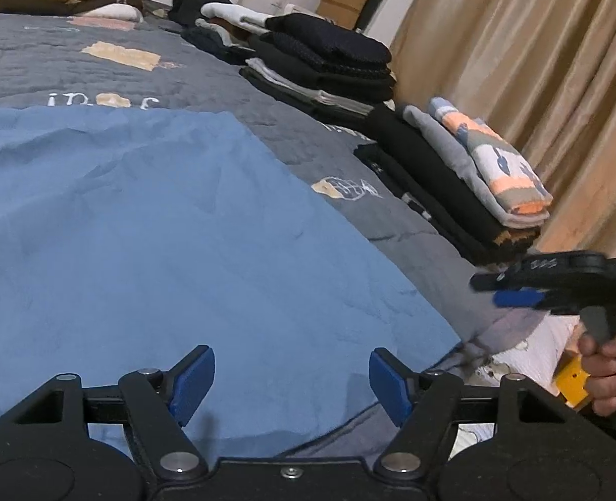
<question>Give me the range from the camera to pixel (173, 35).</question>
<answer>45.8 in</answer>
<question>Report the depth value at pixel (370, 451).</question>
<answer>9.0 in</answer>
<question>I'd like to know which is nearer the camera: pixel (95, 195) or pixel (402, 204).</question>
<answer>Pixel (95, 195)</answer>
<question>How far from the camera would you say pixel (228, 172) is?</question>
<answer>16.9 in</answer>
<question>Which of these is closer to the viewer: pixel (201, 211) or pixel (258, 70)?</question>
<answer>Pixel (201, 211)</answer>
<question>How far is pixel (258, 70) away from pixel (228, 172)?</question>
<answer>23.6 in</answer>
